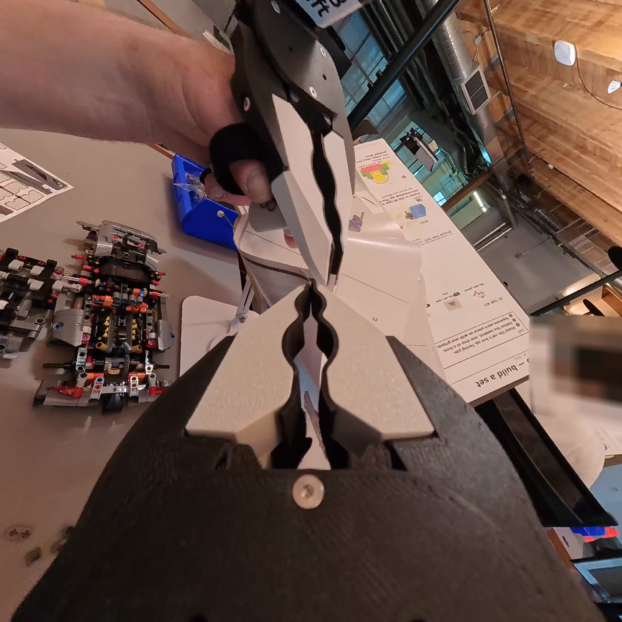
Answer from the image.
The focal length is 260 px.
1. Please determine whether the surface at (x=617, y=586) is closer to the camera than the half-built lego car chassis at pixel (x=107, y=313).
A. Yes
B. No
B
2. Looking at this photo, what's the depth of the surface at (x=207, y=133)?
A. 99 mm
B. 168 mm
B
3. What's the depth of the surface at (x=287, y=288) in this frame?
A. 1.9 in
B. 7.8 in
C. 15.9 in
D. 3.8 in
B
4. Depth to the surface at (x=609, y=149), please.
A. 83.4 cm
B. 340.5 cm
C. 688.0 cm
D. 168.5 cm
B
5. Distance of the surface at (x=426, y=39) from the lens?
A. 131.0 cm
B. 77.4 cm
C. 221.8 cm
B
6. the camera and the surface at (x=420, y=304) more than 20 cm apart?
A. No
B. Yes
B
